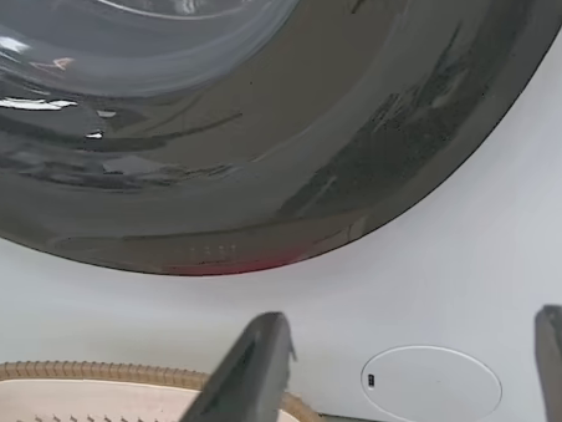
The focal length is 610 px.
How far apart are the surface at (368, 18) and the surface at (469, 298) in real space, point to point in centimeters?
24.4

For the log: distance between the surface at (123, 71) and the surface at (205, 75) in centimeters?
5.1

With the surface at (384, 173) as zero, what's the depth of the surface at (469, 298) in centimeters?
11.6

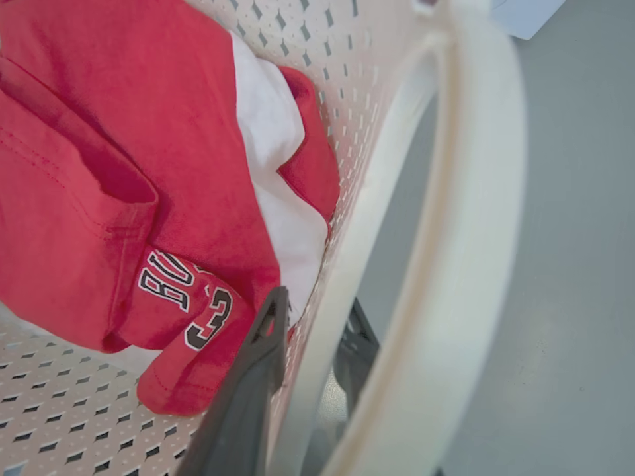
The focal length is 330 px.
How far apart are the surface at (241, 90) and the surface at (570, 289) in real space, point to point in centimeters?
45.4

For the log: distance between the surface at (600, 77) and the surface at (532, 267) in centimeters?
26.5

With the surface at (251, 92) as zero, what's the depth of the surface at (570, 289) in centimeters?
26.1

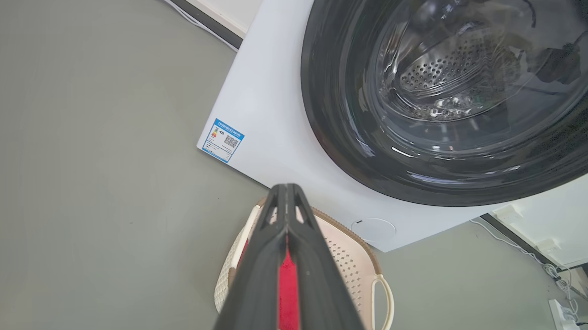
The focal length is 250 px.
How far apart are the surface at (409, 221) and the surface at (142, 151) in real space, point to point in centimeters?
70.4

For the log: distance between the surface at (220, 204) and the surface at (161, 51) in centimeters?
60.4

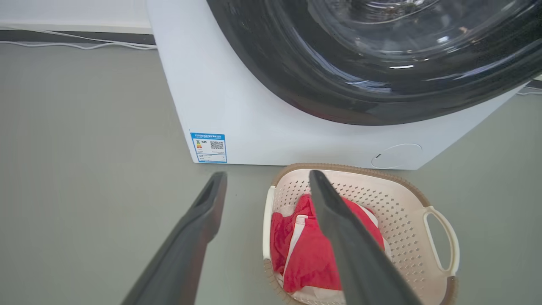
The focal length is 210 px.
How far apart are the surface at (115, 126) and the surface at (411, 103) in real space, point to point in centimeters?
77.4

For the log: distance between the surface at (255, 92) and the surface at (159, 238) in centimeters?
38.4

